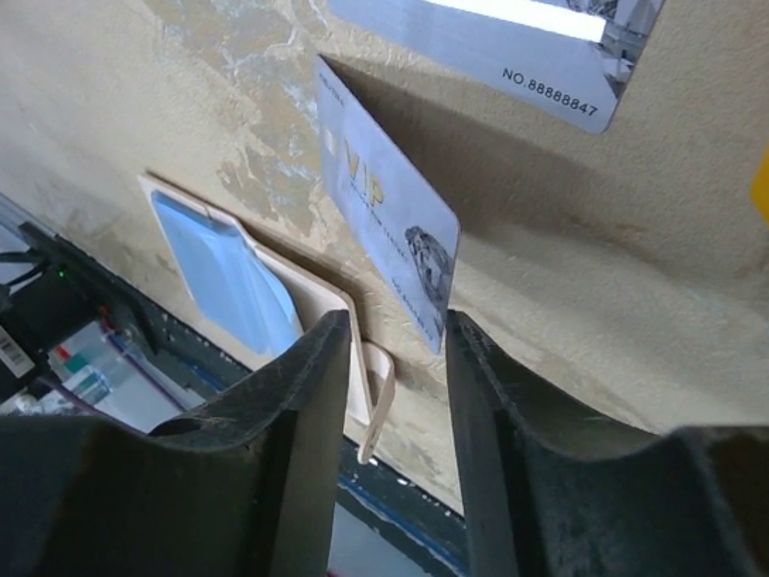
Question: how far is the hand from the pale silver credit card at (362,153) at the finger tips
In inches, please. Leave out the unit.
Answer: 2.0

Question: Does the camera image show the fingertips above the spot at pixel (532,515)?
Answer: yes

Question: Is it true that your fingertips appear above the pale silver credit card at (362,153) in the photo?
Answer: no

